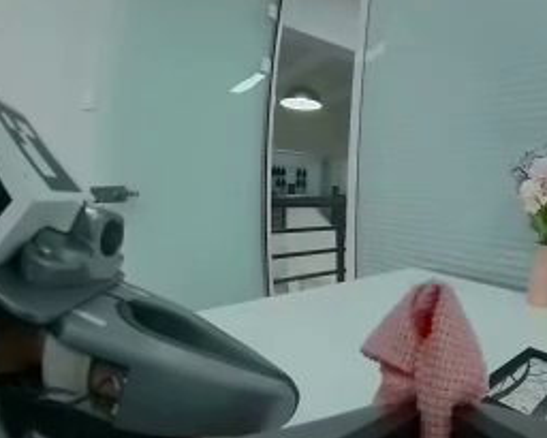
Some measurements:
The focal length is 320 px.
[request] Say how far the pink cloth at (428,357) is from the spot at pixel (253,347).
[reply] About 0.41 meters
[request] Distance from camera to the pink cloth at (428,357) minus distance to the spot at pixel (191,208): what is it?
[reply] About -1.70 meters
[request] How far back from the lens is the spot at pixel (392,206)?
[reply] About 0.96 meters
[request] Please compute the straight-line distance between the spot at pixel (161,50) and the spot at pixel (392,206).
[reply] About 1.48 meters
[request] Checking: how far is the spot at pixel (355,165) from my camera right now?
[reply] About 1.13 meters
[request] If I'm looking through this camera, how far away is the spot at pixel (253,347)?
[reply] About 0.46 meters
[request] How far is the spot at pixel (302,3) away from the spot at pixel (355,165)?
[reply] About 1.78 meters
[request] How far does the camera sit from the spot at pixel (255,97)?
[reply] About 1.90 meters
